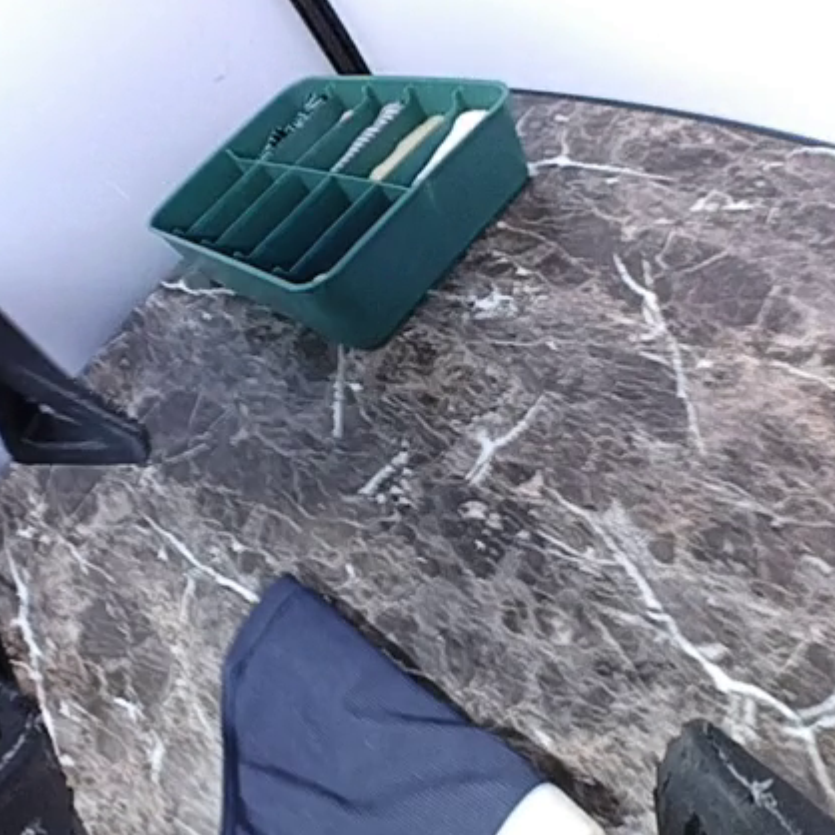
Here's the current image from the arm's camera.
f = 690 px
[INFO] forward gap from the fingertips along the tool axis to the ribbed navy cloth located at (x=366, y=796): 15 cm
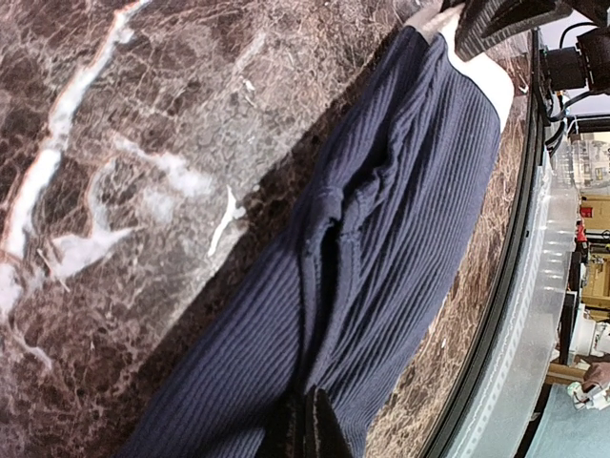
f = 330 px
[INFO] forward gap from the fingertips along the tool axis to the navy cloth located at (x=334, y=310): 1 cm
